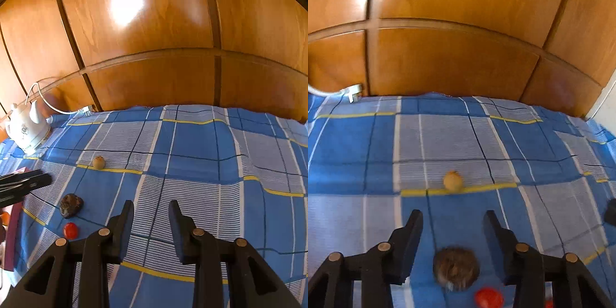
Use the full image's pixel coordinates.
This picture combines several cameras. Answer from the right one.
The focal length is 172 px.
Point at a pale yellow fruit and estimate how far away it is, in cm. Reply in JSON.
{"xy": [452, 180], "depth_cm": 20.6}
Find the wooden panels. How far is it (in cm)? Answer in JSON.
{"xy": [454, 59], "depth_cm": 29.9}
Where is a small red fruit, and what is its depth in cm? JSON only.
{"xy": [489, 300], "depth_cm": 12.9}
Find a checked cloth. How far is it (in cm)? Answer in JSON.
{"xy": [342, 147], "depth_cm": 21.4}
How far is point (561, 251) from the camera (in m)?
0.189
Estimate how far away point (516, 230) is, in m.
0.202
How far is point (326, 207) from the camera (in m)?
0.161
